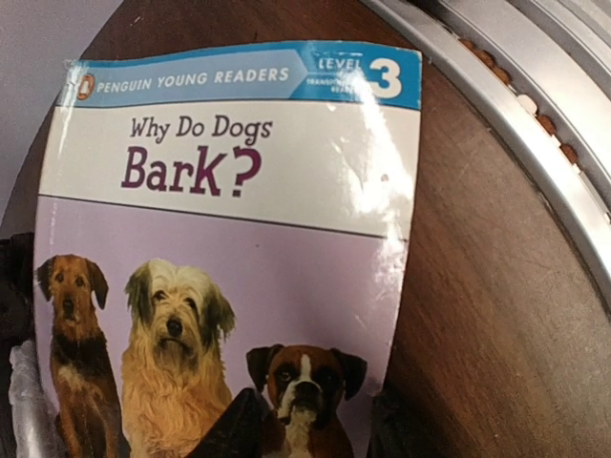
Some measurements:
Prompt: Estimate depth: the point at <410, 294>. Reply in plain English.
Response: The depth is 3.7 inches.

Prompt: At which pixel can you see a metal rail, and how far away, in inches?
Response: <535, 124>, 3.1 inches

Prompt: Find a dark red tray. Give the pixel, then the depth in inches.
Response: I can't answer that: there isn't a dark red tray in the photo.

